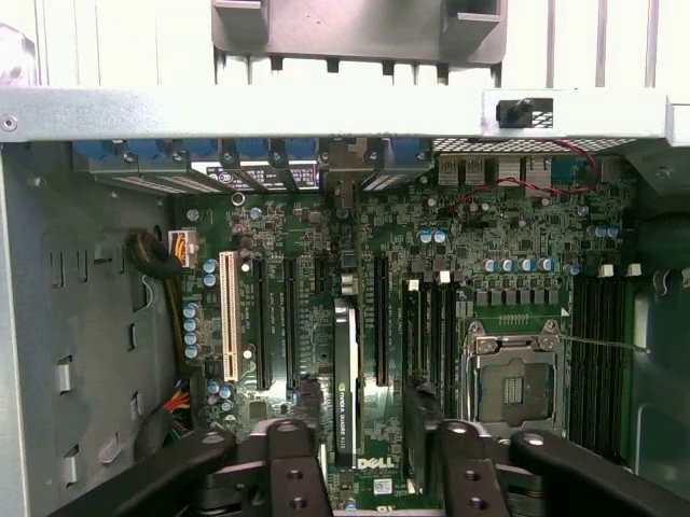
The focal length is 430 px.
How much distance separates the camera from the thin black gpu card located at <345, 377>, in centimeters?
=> 22.5
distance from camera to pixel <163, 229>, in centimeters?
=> 27.5
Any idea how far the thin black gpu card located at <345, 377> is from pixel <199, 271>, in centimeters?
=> 12.7
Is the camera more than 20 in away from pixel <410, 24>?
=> No
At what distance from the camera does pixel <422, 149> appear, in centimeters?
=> 17.9
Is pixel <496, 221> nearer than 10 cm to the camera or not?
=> No
